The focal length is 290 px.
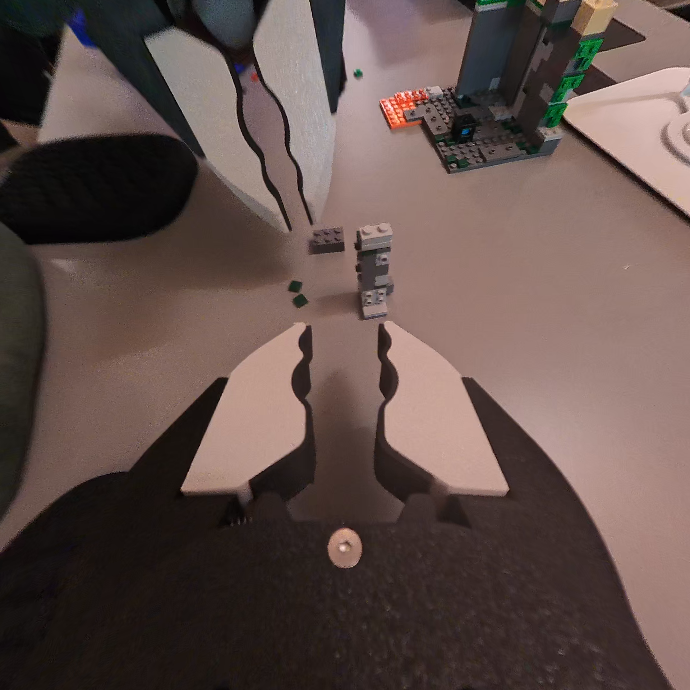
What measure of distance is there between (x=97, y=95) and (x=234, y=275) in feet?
1.190

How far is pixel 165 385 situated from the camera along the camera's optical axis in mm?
191

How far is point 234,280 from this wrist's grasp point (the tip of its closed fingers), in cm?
12.4

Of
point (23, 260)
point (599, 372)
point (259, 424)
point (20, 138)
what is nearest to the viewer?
point (259, 424)

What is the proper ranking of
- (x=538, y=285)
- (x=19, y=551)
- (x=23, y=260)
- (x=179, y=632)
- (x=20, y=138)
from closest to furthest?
(x=179, y=632) → (x=19, y=551) → (x=538, y=285) → (x=23, y=260) → (x=20, y=138)

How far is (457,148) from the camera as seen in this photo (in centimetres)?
26.8

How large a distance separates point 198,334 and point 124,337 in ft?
0.179

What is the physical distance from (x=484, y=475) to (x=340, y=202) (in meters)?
0.245

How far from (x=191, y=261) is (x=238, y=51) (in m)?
0.139

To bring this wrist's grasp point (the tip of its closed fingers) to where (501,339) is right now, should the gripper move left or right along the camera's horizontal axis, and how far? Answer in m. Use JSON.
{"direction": "right", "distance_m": 0.103}

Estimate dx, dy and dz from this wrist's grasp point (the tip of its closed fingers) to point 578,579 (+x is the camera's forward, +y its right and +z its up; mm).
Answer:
(-95, 39, -48)

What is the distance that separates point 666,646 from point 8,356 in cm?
37.7

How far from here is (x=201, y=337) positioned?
0.205 meters

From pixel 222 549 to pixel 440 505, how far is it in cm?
4.4

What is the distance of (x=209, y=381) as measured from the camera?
190mm

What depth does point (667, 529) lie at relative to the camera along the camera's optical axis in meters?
0.143

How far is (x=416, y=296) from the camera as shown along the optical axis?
0.208 meters

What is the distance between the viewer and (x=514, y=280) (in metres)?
0.208

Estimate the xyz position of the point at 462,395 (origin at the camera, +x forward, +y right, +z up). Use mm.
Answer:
(87, 35, -15)

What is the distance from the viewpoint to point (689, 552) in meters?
0.138

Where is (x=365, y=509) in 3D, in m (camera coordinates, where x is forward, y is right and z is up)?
(0.154, 0.011, -0.088)

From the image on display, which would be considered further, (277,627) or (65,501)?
(65,501)

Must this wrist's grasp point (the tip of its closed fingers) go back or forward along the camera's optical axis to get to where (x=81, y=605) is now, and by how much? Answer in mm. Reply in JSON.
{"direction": "back", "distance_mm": 98}

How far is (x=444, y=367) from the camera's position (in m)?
0.098

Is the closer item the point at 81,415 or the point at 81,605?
the point at 81,605

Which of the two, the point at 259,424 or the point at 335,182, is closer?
the point at 259,424

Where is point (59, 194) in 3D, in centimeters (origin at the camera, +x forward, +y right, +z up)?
(25.0, -24.7, 12.9)
